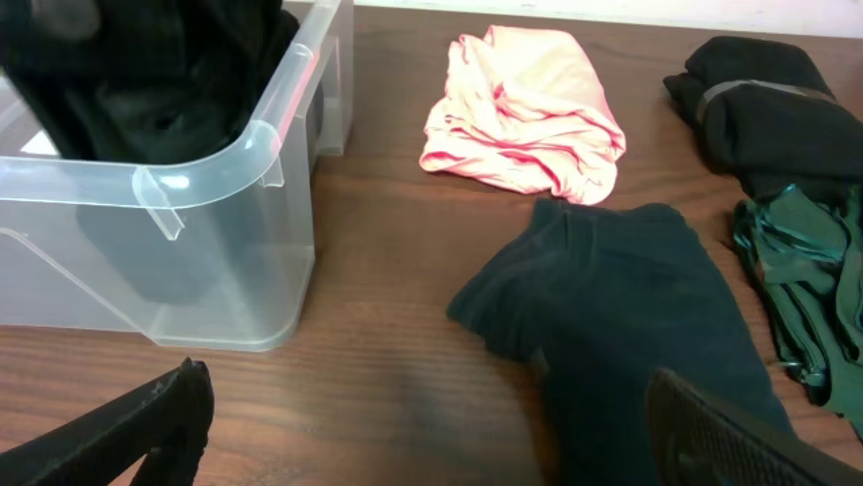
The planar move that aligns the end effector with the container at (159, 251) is 9.7 centimetres left and 0.3 centimetres up.
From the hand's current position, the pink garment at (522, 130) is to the right.
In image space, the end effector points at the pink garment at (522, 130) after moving up.
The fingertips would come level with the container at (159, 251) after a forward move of 6.8 centimetres.
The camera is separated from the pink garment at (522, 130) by 32.2 centimetres.
